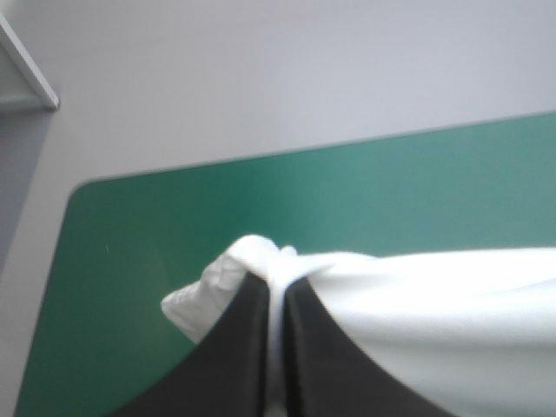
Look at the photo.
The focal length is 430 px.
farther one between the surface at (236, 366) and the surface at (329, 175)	surface at (329, 175)
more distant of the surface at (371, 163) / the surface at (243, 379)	surface at (371, 163)
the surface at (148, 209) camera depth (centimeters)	62.9
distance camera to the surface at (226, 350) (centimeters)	7.7
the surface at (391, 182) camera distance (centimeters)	59.2
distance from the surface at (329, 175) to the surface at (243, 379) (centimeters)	55.7
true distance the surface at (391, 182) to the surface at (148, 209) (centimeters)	34.9
